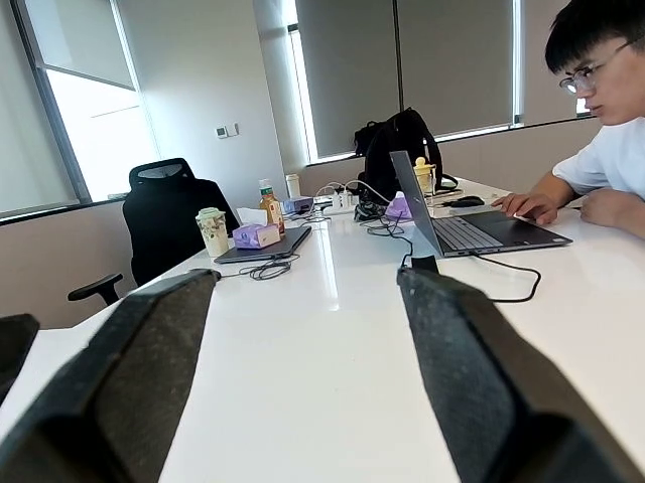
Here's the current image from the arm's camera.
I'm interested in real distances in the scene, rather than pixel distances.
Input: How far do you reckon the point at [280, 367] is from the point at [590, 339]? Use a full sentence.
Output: The actual distance between the point at [280, 367] and the point at [590, 339] is close to 35.8cm.
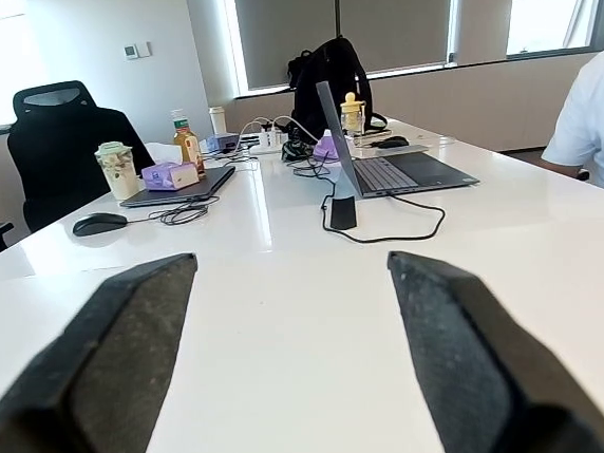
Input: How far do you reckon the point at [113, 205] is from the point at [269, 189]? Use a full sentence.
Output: The actual distance between the point at [113, 205] and the point at [269, 189] is close to 41.6cm.
